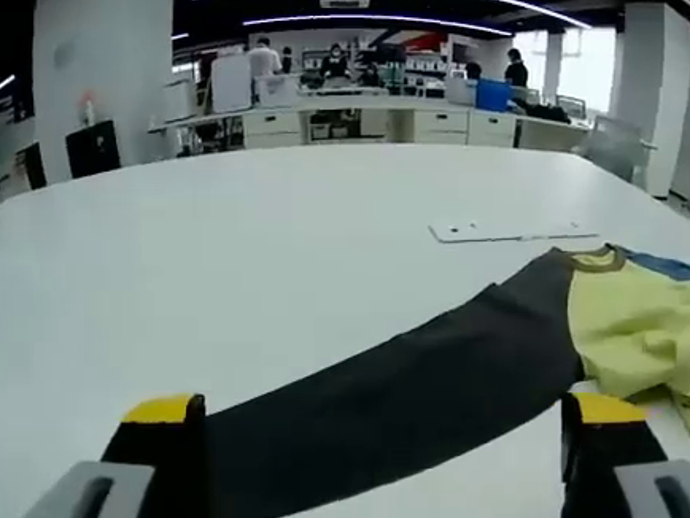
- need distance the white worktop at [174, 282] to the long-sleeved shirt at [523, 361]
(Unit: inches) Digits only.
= 14.6
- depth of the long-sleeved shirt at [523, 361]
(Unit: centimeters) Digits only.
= 23.8
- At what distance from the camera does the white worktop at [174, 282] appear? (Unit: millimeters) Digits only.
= 357
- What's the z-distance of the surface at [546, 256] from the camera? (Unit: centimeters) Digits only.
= 37.2
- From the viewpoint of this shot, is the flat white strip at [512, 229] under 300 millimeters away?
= nope
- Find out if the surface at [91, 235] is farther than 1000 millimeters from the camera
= nope
